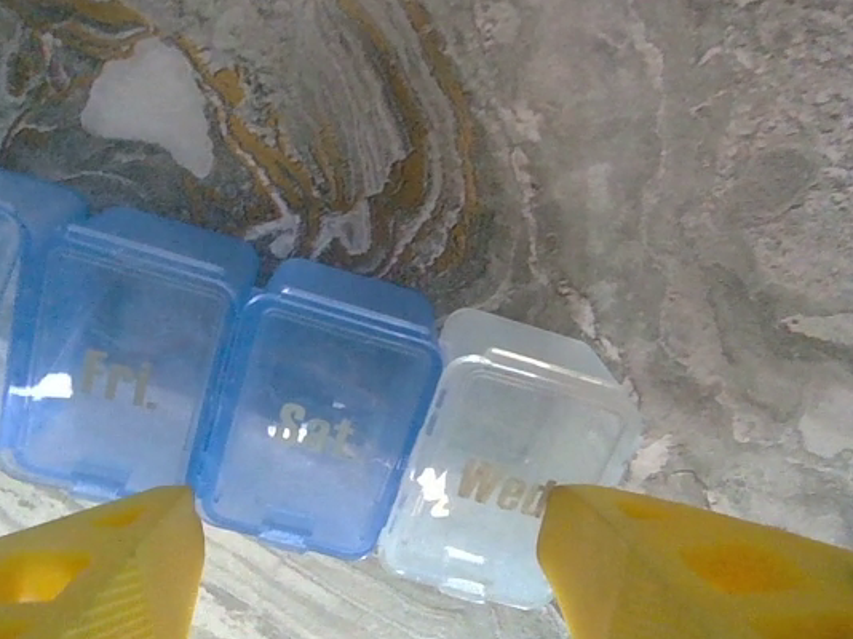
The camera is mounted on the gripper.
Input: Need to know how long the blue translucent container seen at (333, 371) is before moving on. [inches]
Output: Measured along its longest side, the blue translucent container seen at (333, 371) is about 1.7 in.
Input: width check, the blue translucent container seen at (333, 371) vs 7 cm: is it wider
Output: No.
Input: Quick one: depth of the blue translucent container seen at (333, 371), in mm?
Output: From where the picture was taken, the blue translucent container seen at (333, 371) is about 85 mm away.
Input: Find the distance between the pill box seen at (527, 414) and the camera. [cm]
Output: Along the camera's viewing axis, the pill box seen at (527, 414) is 8.6 cm out.
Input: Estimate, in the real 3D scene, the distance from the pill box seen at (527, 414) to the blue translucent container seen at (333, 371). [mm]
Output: The blue translucent container seen at (333, 371) lies at a distance from the pill box seen at (527, 414) of about 28 mm.
